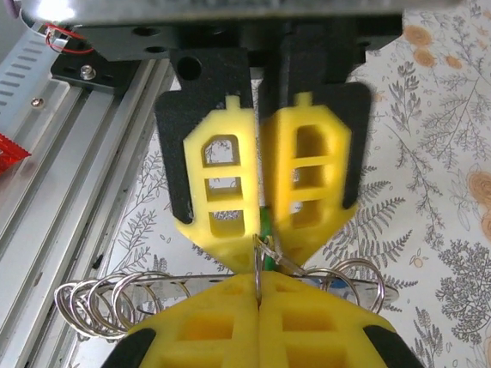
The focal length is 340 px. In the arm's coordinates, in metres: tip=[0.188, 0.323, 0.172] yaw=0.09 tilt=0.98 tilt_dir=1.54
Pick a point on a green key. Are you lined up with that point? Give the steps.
Green key: pixel (267, 232)
Spot straight below the gripper: (215, 330)
Gap right in the image ~ 0.005 m
Gap up in the image ~ 0.019 m
Image right, in the arm's axes = (cos(yaw), sin(yaw)) = (cos(0.09), sin(0.09)) = (0.996, 0.090)
Image up, in the arm's axes = (-sin(yaw), cos(yaw)) = (-0.090, 0.996)
Move = gap right * image right + gap up * image up = 0.005 * (0.996, 0.090) + 0.019 * (-0.090, 0.996) = (0.003, 0.019) m
Target = tip + move = (0.188, 0.323) + (0.003, 0.019) = (0.191, 0.342) m
Distance to move = sqrt(0.003**2 + 0.019**2) = 0.019 m
Lined up (within 0.02 m)? 0.019 < 0.02, so yes
